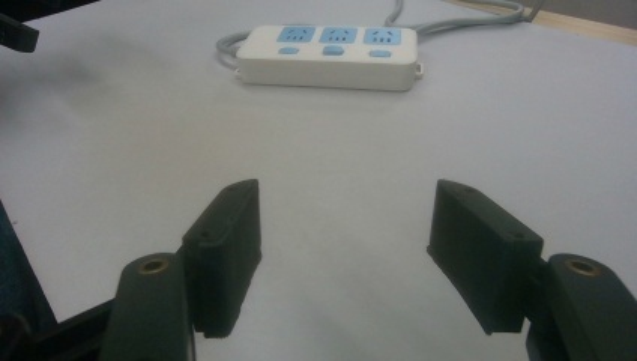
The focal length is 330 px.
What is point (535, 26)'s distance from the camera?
36.7 cm

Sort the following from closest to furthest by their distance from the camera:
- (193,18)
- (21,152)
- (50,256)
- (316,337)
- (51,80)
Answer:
1. (316,337)
2. (50,256)
3. (21,152)
4. (51,80)
5. (193,18)

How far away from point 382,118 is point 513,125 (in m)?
0.104

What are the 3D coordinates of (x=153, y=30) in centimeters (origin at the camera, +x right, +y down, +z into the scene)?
(-21.5, -19.6, 42.5)

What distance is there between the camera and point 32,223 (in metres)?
0.225

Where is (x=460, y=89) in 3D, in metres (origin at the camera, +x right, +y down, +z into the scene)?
(0.130, -0.083, 0.296)

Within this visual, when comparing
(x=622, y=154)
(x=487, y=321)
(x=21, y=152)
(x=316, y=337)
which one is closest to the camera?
(x=487, y=321)

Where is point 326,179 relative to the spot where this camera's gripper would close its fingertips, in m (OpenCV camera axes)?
(-0.003, -0.007, 0.121)

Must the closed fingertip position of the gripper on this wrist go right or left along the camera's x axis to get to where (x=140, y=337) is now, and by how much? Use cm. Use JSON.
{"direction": "left", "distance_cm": 3.6}

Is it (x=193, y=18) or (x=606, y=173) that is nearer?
(x=606, y=173)

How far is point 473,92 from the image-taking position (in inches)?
11.51

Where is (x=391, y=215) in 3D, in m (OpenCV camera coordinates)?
(0.047, 0.023, 0.210)

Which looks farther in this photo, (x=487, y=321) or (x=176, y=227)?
(x=176, y=227)

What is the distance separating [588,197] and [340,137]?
0.172 meters

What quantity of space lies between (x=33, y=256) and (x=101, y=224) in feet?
0.134

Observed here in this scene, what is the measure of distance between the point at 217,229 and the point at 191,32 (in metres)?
0.422

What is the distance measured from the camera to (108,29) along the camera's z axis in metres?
0.439

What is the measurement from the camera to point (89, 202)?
234 mm

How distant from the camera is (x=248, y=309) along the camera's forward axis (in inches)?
6.92

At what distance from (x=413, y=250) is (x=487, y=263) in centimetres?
12.2

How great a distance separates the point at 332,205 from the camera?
0.219 m

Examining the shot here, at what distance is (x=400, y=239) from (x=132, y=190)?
0.193 m

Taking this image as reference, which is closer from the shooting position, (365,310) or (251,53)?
(365,310)

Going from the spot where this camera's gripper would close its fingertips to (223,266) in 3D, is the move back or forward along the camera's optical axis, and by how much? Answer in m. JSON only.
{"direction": "back", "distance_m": 0.044}

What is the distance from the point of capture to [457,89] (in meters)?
0.296

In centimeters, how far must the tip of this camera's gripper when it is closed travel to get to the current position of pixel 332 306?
8.6

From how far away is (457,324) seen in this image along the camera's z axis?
0.164 metres
